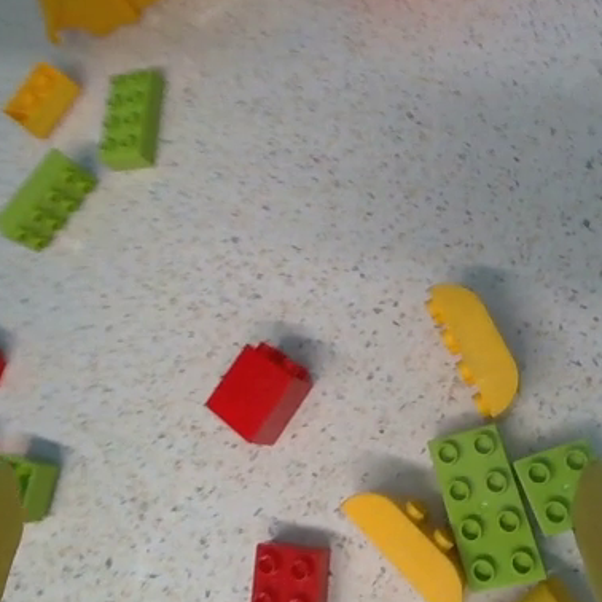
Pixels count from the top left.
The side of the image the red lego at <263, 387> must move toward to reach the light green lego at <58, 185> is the left.
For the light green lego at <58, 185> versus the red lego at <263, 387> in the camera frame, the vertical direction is up.
